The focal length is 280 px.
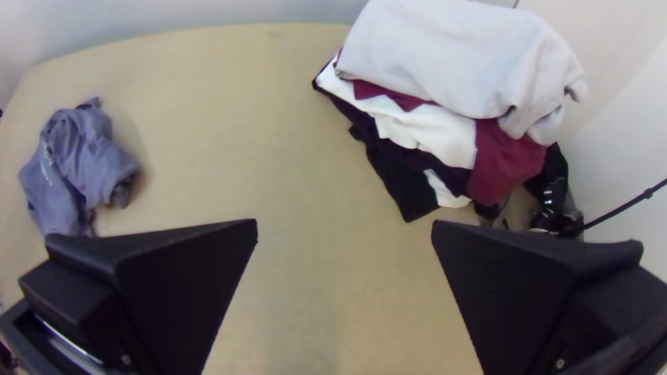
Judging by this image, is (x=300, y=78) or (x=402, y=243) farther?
(x=300, y=78)

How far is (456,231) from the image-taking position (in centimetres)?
8.8

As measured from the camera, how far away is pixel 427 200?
37.0 cm

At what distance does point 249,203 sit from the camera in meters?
0.357

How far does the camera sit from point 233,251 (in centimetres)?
9.0

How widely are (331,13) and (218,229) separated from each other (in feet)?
2.031

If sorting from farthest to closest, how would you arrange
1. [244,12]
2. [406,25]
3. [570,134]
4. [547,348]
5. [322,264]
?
[244,12] → [570,134] → [322,264] → [406,25] → [547,348]

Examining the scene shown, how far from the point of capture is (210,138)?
1.271 feet

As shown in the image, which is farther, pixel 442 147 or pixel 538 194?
pixel 538 194

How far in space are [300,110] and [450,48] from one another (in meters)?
0.243

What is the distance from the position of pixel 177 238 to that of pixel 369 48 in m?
0.279

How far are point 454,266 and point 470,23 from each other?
0.283 m

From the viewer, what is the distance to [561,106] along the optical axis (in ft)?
0.719

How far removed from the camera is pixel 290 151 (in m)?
0.391

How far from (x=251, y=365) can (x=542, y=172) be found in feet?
1.656

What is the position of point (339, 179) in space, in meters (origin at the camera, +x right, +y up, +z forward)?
(0.008, 0.011, 0.380)

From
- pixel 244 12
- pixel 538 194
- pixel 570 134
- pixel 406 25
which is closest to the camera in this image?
pixel 406 25

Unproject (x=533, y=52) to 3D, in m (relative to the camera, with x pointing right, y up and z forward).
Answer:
(0.193, 0.125, 0.199)

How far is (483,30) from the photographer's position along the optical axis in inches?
9.51

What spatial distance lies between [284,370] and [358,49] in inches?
14.79

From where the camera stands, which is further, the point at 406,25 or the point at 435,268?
the point at 435,268

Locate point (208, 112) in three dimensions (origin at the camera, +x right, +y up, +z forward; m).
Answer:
(-0.199, 0.113, 0.405)

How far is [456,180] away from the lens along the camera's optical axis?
1.107ft
